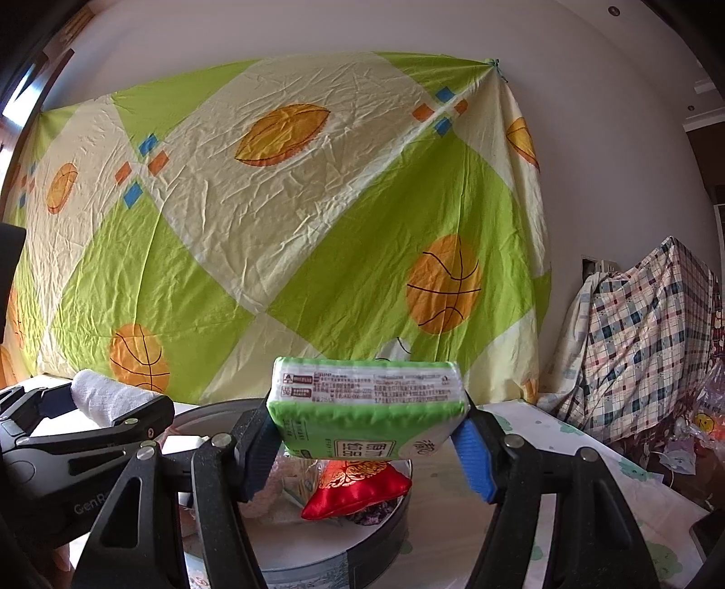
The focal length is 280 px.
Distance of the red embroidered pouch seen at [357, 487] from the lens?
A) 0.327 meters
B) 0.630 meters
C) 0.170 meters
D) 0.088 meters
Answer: C
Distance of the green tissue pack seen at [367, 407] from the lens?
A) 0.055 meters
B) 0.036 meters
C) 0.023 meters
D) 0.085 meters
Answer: D
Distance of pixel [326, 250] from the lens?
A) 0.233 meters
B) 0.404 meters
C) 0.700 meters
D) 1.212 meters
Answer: B
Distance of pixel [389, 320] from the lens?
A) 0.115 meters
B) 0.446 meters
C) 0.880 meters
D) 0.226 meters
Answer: B
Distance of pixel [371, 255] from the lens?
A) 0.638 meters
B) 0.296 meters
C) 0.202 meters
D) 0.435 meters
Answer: D
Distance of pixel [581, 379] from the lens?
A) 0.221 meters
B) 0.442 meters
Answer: B
